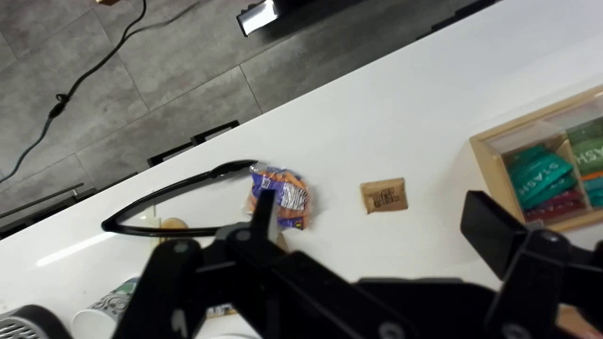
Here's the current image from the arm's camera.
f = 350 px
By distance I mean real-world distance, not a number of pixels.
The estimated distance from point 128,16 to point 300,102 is 1189 mm.
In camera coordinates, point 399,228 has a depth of 516 mm.
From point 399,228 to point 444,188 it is 88 mm.
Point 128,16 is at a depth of 1349 mm.
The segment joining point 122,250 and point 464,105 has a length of 614 mm.
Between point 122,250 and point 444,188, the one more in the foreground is point 444,188.
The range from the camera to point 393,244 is 525 mm.
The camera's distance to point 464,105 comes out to 461 mm.
